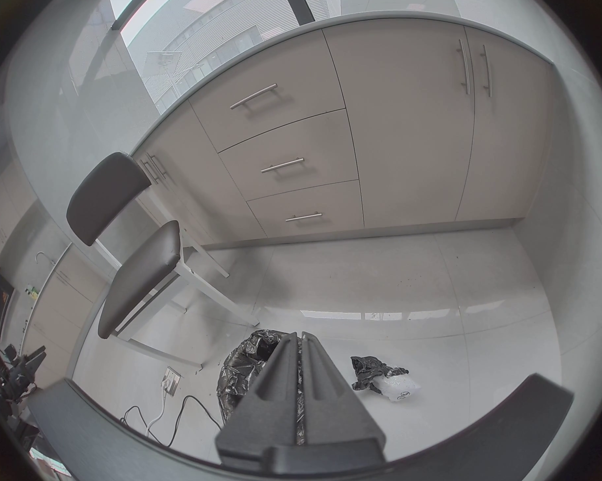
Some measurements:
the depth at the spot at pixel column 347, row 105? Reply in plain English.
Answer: I'd estimate 36.7 cm.
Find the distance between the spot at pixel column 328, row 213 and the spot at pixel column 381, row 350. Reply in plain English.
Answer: 51.5 cm or so.
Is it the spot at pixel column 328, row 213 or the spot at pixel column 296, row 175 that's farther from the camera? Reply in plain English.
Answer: The spot at pixel column 328, row 213, by depth.
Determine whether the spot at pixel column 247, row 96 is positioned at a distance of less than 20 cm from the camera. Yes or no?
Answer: no
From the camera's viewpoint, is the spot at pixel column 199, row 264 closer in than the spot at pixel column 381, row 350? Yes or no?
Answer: no
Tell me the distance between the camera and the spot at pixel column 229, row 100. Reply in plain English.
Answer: Around 39.2 cm.
